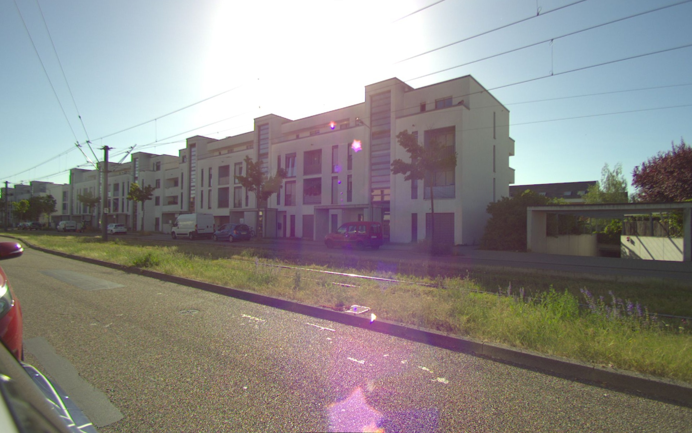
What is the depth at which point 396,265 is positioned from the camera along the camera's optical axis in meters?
13.2

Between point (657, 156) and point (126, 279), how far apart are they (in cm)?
3274

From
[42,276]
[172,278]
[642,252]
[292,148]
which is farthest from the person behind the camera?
[292,148]

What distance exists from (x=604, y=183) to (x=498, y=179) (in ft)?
95.1

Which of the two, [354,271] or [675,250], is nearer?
[354,271]

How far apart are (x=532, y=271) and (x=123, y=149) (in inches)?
1152

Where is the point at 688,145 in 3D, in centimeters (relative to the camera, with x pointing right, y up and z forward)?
(2139, 417, 2210)

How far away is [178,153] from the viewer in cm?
5520

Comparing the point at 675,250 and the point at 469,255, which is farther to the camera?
the point at 675,250

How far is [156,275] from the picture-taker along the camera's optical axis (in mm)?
9205

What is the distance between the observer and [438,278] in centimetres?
963

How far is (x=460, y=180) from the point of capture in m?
25.6

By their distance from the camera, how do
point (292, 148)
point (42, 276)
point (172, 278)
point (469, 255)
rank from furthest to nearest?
point (292, 148) → point (469, 255) → point (42, 276) → point (172, 278)

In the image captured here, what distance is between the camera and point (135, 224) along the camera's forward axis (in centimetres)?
6554

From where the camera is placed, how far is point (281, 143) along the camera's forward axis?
125 ft

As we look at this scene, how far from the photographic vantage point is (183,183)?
51520 millimetres

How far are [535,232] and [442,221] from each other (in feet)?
22.9

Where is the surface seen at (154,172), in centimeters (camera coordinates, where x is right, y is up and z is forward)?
(-3135, 699, 6061)

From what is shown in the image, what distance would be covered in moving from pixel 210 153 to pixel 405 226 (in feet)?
111

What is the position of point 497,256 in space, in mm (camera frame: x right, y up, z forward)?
(7938, -2027, 18203)

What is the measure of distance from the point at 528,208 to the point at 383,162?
11.4 m

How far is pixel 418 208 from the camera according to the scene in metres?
27.6
